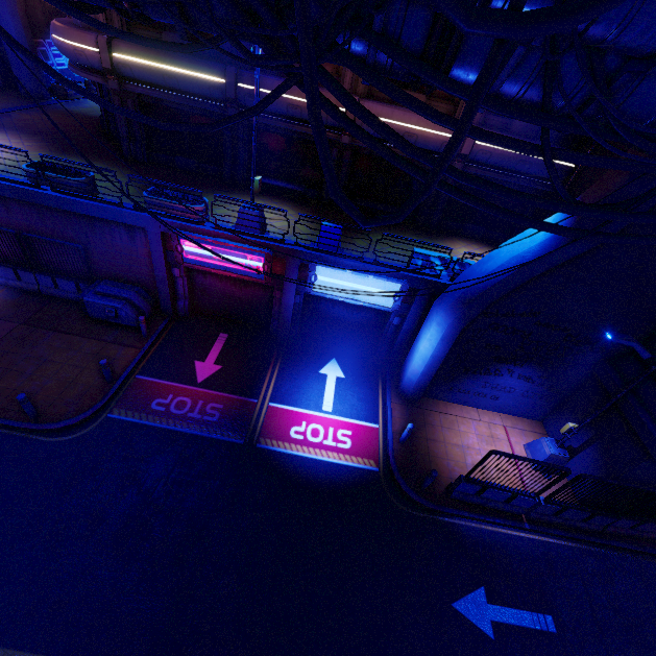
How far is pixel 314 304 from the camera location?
1491 centimetres

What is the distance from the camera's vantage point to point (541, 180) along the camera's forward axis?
49.4 feet

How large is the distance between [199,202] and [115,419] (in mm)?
8296

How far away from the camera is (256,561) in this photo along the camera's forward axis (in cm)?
900

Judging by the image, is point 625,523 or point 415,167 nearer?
point 415,167

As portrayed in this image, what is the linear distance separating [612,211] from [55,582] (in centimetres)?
1412

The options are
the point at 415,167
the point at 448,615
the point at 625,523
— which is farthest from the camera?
the point at 625,523

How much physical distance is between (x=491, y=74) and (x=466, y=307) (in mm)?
9814

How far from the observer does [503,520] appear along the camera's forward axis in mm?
10907

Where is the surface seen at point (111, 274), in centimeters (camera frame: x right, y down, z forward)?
(-932, -228, 1437)

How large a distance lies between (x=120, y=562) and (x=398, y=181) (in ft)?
58.4

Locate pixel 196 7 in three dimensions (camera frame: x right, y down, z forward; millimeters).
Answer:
(-1472, -3590, 3773)

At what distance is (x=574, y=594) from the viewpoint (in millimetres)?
9833

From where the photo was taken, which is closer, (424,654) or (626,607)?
(424,654)

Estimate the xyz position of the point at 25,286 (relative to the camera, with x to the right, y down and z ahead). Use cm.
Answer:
(-1310, -180, 1446)

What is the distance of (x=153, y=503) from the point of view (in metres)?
9.59

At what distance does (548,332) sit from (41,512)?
16.2 meters

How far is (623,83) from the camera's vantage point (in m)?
4.70

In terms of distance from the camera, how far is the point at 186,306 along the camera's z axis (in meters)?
15.2

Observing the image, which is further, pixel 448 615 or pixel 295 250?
pixel 295 250

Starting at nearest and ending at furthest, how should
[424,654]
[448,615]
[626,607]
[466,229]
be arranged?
[424,654]
[448,615]
[626,607]
[466,229]

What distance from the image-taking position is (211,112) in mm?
15272

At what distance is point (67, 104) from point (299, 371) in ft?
77.2
